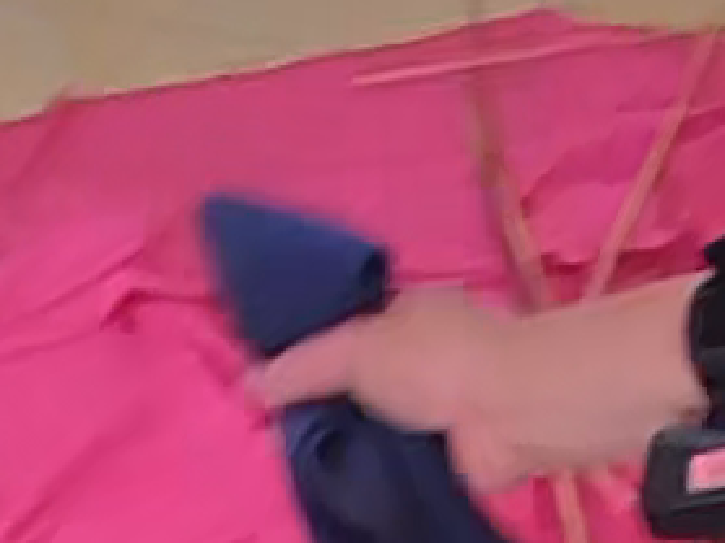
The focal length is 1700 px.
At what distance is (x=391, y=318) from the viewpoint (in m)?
0.608

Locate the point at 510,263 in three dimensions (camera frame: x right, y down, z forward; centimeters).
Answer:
(10.7, -0.6, 122.7)

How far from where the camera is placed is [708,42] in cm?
138.1

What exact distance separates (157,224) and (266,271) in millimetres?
587

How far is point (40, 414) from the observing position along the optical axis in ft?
3.925

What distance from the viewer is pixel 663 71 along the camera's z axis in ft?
4.422

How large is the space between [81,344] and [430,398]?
657mm

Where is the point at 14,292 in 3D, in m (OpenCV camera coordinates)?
(-0.240, 0.016, 1.245)

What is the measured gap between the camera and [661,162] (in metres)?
1.262

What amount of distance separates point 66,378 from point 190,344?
0.302 feet

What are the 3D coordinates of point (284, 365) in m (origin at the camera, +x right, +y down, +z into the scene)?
(-0.028, 0.035, 0.638)

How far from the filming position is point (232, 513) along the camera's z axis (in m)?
1.118

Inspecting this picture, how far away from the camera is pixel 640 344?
21.96 inches

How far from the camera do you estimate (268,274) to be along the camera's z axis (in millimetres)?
629

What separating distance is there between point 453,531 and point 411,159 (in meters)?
0.702

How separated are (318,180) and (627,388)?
708 millimetres

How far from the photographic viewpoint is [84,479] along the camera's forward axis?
1174 millimetres
